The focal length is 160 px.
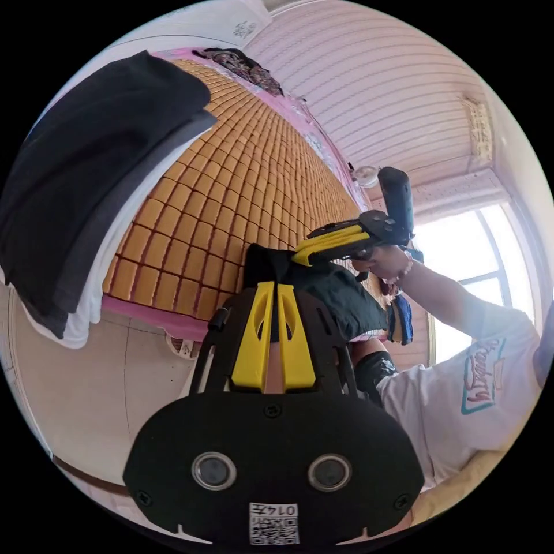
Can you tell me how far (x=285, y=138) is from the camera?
36.4cm

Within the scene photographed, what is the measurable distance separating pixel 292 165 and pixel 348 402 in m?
0.448

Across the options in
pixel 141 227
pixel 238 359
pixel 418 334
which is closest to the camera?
pixel 238 359

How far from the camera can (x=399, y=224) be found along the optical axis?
170 mm

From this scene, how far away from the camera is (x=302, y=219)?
0.309 metres

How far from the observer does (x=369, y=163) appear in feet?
4.993

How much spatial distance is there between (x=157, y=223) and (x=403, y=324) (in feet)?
4.357

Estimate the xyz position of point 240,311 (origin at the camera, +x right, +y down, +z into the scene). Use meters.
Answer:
(-0.022, 0.017, 0.092)

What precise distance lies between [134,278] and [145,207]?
0.072 meters

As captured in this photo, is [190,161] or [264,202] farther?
[264,202]

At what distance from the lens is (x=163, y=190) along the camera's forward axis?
0.132 m

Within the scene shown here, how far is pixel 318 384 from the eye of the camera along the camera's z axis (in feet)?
0.193

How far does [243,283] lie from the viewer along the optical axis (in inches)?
7.30

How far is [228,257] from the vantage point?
0.589 feet

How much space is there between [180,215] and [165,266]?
58 mm

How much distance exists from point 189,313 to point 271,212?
7.66 inches

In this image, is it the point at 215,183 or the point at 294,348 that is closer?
the point at 294,348

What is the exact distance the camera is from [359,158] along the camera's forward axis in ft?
4.915

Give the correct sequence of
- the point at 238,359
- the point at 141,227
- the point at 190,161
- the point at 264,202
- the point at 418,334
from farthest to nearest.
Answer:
the point at 418,334, the point at 264,202, the point at 190,161, the point at 141,227, the point at 238,359

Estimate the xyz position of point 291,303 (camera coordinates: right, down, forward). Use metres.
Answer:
(0.008, 0.013, 0.100)

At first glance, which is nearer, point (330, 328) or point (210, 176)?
point (330, 328)

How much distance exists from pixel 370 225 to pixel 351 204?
629 mm

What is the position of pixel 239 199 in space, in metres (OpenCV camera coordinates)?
(-0.056, -0.116, 0.206)
